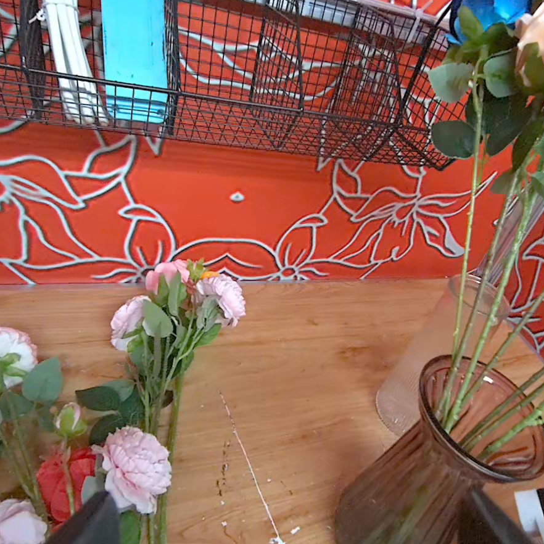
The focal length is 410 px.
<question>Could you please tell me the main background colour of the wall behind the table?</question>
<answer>Red-orange</answer>
<question>The loose flowers near <135, 470> less wide than 0.04 meters? Answer yes or no.</question>
<answer>no</answer>
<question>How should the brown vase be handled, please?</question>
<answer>Grip it gently around its body and keep it upright so the stems don't tip it over.</answer>
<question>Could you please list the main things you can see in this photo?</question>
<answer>Flowers, vases, wire basket, wooden table, patterned wall</answer>
